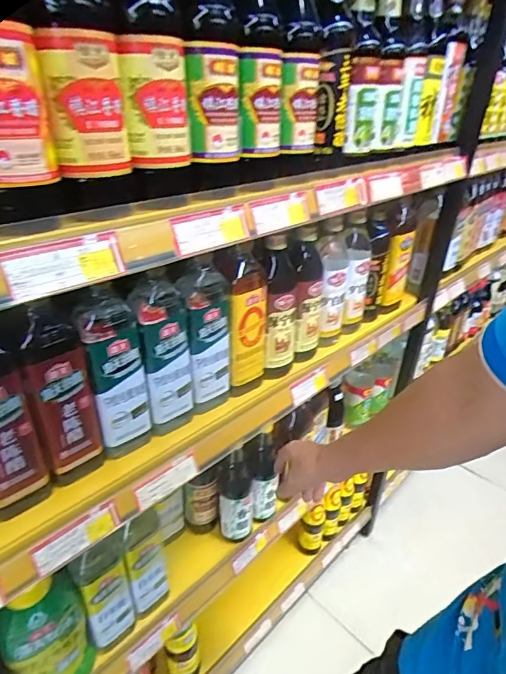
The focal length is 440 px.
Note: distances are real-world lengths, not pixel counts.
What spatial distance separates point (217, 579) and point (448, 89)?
92.7cm

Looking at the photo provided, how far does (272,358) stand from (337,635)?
0.954 metres

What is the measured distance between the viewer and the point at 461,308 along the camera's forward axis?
1.326 metres

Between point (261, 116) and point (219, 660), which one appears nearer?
point (261, 116)

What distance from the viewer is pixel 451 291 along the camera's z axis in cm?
107.9

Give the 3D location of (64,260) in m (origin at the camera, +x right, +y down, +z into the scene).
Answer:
(-0.148, -0.060, 0.341)

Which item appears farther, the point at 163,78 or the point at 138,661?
the point at 138,661

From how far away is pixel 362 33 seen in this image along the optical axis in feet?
1.823

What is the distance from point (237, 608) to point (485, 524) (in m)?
0.876

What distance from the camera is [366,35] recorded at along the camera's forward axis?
1.843 ft

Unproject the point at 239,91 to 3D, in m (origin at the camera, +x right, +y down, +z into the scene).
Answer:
(-0.013, -0.245, 0.434)

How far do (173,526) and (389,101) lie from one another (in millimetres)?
770

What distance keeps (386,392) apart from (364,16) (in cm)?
79.6

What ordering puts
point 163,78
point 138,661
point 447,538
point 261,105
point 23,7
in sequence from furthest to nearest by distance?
point 447,538 > point 138,661 > point 261,105 > point 163,78 > point 23,7

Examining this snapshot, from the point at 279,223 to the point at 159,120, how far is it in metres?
0.176

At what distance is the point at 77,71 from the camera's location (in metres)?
0.318

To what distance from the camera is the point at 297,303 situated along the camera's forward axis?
671 millimetres

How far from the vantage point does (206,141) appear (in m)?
0.422

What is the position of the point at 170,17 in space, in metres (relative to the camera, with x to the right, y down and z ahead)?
(-0.072, -0.280, 0.381)

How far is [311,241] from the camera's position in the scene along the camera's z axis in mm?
661

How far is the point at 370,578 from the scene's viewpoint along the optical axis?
1307mm

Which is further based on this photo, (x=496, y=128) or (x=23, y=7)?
(x=496, y=128)

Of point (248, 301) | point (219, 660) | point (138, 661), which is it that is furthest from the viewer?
point (219, 660)
